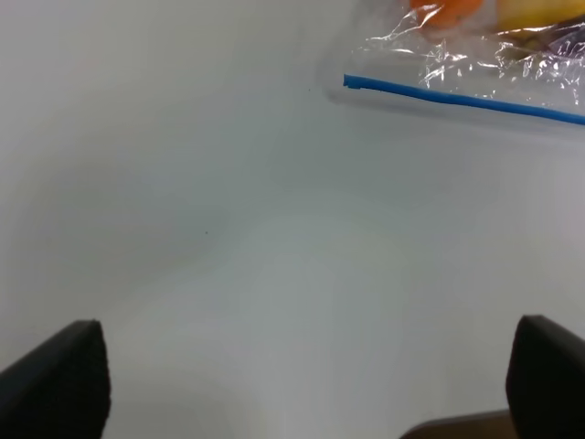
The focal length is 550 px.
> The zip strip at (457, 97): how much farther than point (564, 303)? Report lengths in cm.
Subtracting the depth of point (564, 303) from that of the zip strip at (457, 97) gives 7.8 cm.
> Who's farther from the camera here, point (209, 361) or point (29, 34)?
Of point (209, 361) and point (29, 34), the camera is farther from point (29, 34).
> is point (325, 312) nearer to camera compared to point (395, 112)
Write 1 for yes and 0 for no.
1
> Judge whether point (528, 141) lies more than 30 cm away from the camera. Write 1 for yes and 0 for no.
1
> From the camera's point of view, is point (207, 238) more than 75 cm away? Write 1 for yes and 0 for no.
0
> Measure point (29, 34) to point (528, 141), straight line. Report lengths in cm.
The Euclidean distance from point (29, 34) to point (528, 141) measures 44.4 cm.
